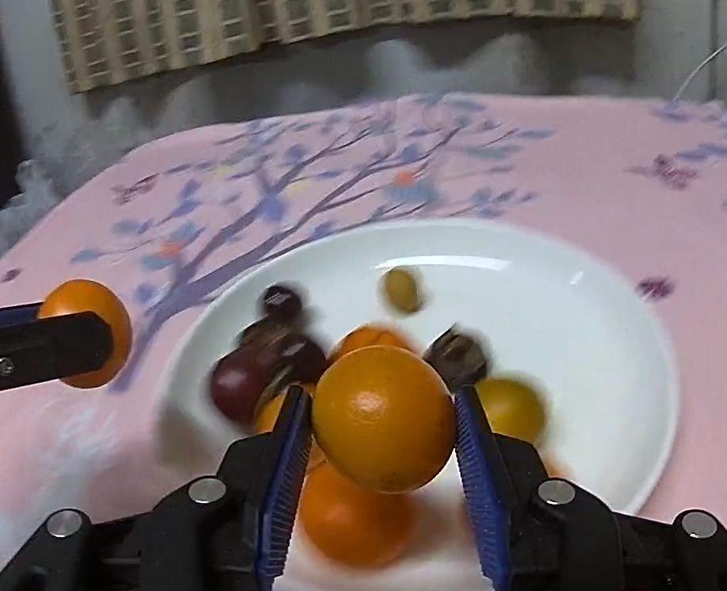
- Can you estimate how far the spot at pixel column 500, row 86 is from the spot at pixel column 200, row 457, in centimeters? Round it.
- Around 102 centimeters.
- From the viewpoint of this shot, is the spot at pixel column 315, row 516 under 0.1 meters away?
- no
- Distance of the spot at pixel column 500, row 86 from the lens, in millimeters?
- It's 985 millimeters away.
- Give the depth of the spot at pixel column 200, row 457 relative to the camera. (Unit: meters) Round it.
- Close to 0.22 meters.
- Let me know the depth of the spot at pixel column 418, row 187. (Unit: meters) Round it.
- 0.44 meters, roughly.
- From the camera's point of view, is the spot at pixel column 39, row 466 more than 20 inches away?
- no
